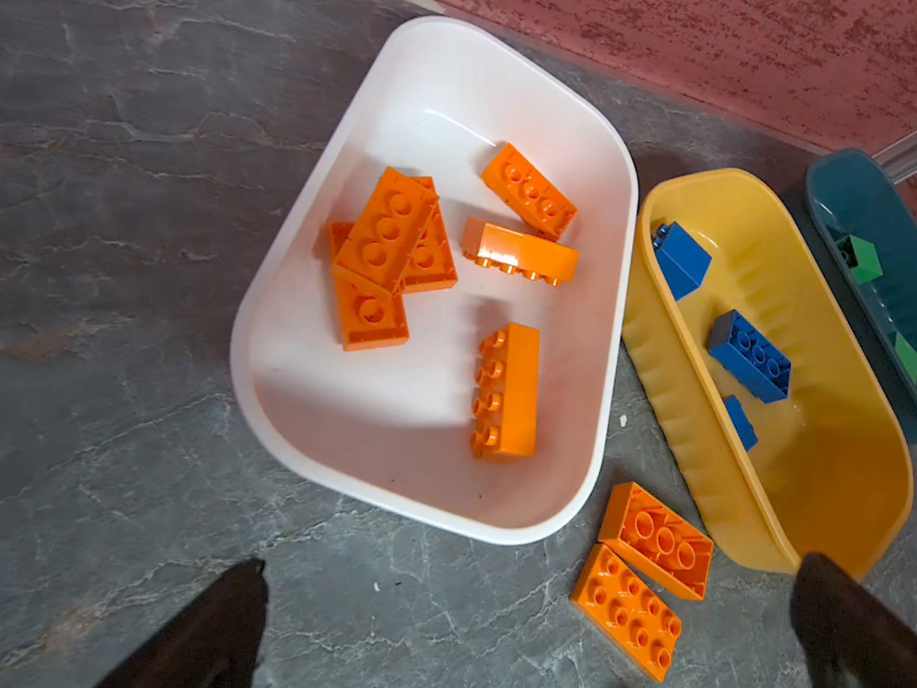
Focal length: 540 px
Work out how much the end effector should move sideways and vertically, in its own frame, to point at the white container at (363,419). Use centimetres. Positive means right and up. [-7.9, -8.7]
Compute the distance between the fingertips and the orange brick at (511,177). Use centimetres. 28.7
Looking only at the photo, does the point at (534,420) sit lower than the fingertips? no
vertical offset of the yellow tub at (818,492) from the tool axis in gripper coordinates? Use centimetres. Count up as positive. -21.8
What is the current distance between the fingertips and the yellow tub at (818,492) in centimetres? 38.0
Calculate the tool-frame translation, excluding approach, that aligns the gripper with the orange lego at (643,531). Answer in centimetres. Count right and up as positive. [6.7, -16.6]
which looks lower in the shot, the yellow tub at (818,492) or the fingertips the fingertips
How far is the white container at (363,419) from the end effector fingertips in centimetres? 18.8
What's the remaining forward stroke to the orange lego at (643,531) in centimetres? 14.9
